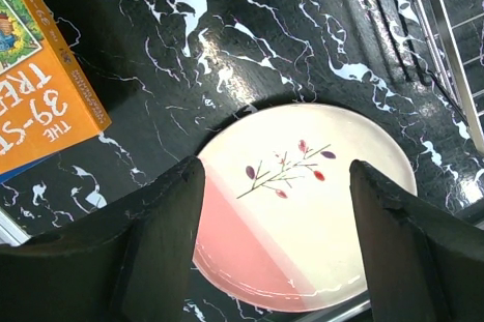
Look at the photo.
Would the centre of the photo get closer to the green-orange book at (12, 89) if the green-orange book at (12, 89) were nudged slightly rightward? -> Yes.
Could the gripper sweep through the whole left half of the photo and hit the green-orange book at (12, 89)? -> Yes.
